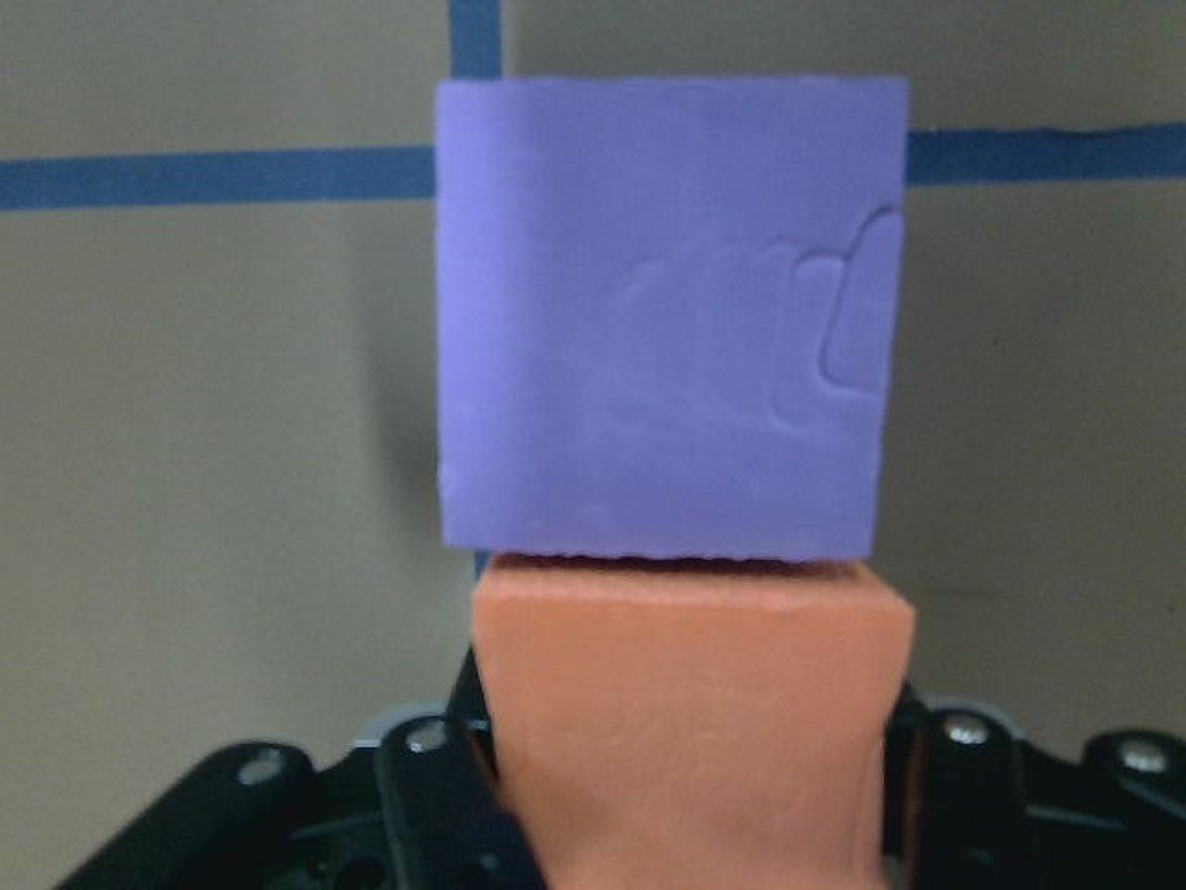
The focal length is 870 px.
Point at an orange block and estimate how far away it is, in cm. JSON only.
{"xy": [697, 725], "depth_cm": 11.6}
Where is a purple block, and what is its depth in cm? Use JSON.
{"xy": [668, 316], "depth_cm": 11.0}
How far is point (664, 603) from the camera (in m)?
0.114
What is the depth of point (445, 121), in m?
0.107
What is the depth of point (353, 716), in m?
0.190
